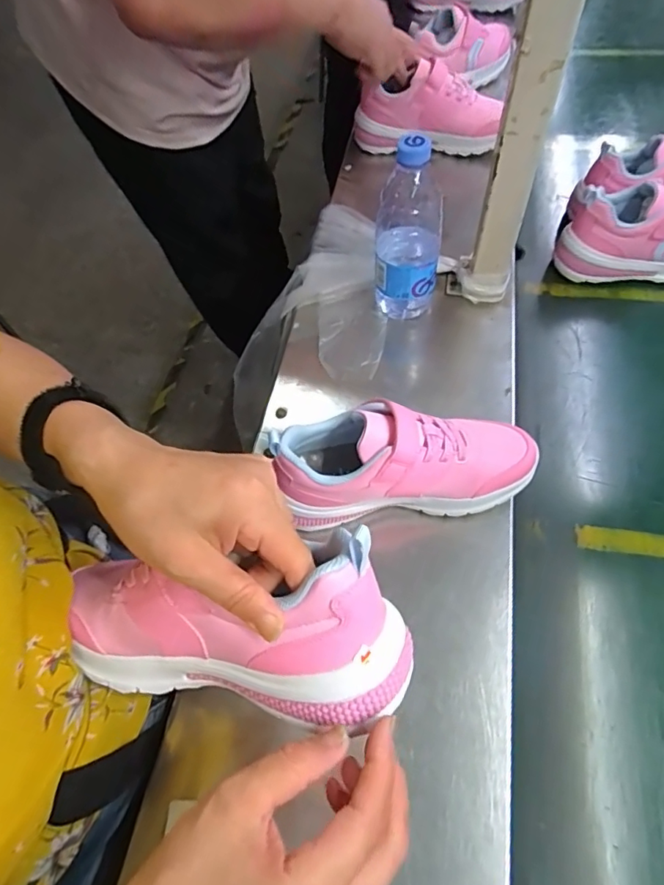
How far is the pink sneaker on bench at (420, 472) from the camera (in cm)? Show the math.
Edge pixels: (276, 472), (538, 446)
True span ≈ 23.8 cm
Apparent span = √((538 - 276)² + (472 - 446)²) = 263 px
Focal length ≈ 500 px
Distance from the camera = focal length × true span / apparent span = 500 × 23.8 / 263 = 45.2 cm
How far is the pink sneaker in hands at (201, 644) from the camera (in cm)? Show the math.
Edge pixels: (77, 666), (403, 618)
True span ≈ 20.6 cm
Apparent span = √((403 - 77)² + (666 - 618)²) = 330 px
Distance from the camera = focal length × true span / apparent span = 500 × 20.6 / 330 = 31.2 cm
